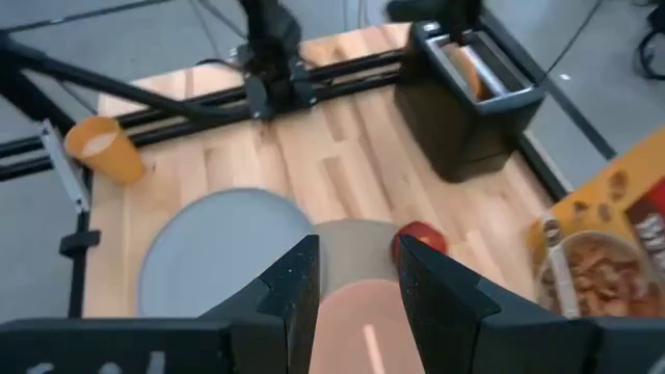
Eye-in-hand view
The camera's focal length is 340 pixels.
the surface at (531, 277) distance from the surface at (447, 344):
19.3 inches
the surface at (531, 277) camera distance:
18.8 inches
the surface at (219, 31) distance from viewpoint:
80.0 inches
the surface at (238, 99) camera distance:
25.8 inches
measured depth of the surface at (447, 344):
2.8 inches
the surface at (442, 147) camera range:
20.6 inches
